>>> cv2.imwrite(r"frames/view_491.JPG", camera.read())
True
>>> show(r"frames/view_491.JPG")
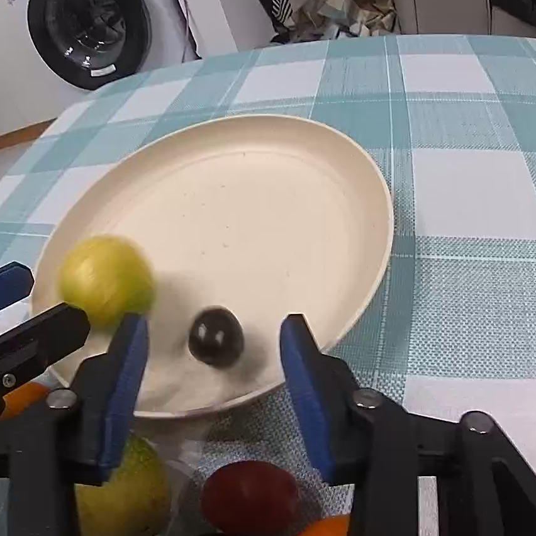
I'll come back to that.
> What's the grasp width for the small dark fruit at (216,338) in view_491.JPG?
0.023m
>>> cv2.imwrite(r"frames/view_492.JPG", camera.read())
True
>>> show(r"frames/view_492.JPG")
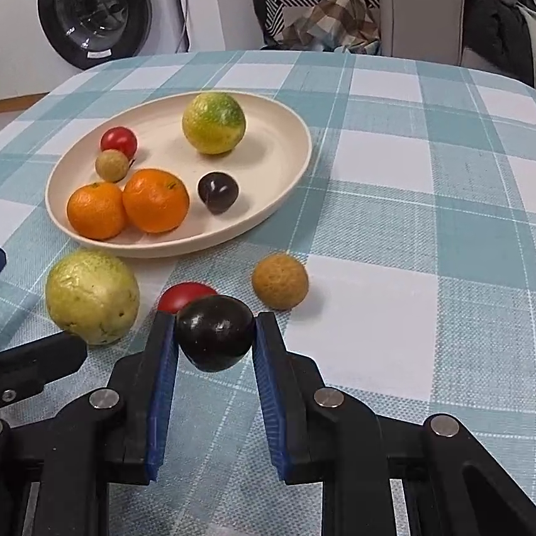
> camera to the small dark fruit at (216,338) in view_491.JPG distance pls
0.144m
